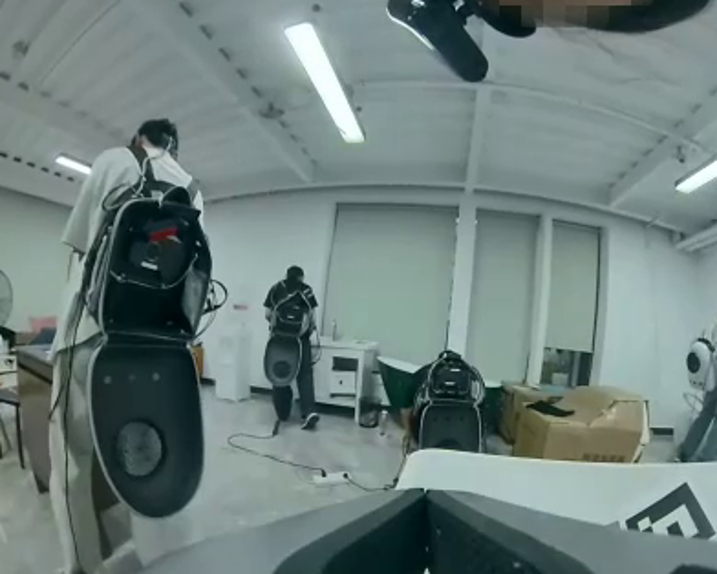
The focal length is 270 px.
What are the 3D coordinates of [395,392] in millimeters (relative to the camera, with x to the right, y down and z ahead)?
(332, 987, 2470)

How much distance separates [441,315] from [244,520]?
2866mm

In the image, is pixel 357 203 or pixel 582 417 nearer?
pixel 582 417

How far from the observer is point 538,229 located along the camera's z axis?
10.266 feet

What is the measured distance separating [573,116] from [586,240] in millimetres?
1773

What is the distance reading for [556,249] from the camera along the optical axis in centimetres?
301.2

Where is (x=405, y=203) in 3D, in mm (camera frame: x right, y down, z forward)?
(567, -1082, 3588)

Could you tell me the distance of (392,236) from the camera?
11.880 ft

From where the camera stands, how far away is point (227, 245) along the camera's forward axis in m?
4.154

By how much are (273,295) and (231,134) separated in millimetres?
1942

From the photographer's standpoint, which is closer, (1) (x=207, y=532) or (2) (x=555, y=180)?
(1) (x=207, y=532)

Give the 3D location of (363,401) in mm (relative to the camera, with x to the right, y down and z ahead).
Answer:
(16, 1219, 2832)

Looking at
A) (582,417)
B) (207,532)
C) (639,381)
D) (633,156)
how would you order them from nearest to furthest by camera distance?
(207,532) → (582,417) → (633,156) → (639,381)

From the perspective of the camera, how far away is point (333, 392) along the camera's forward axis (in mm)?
2866

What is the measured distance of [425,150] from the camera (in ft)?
9.952

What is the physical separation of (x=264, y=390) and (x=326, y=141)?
3.145 m

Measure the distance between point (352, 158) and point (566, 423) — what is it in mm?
3551

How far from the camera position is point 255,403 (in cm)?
318.8

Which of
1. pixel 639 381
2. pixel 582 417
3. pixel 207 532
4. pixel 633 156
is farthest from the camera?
pixel 639 381

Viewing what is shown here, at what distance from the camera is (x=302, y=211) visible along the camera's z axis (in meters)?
3.905

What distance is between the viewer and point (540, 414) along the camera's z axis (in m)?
1.692

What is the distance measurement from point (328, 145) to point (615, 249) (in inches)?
147.63
